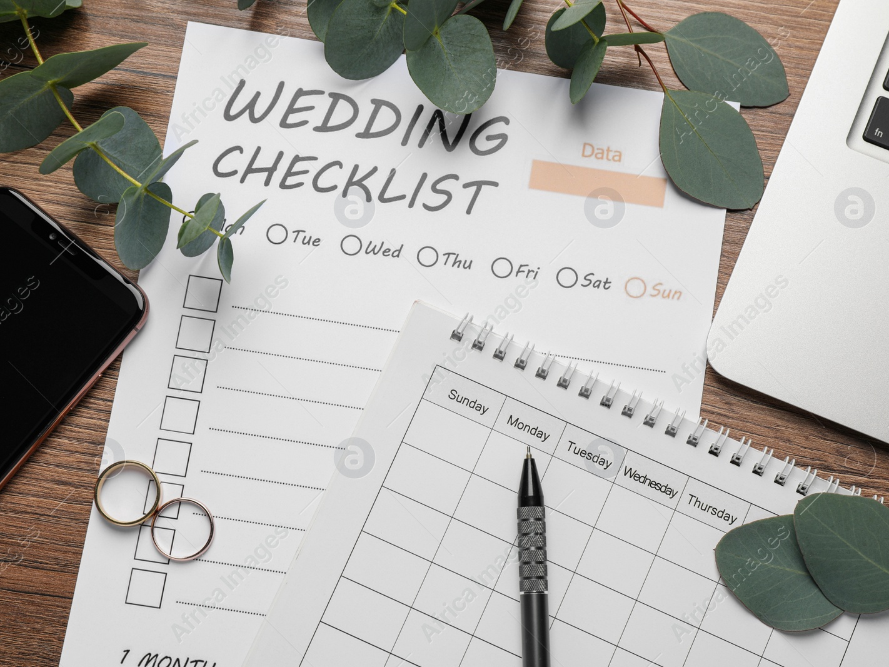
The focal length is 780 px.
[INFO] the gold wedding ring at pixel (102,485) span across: 2.3 cm
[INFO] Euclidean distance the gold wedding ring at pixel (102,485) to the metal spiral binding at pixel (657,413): 20.3 cm
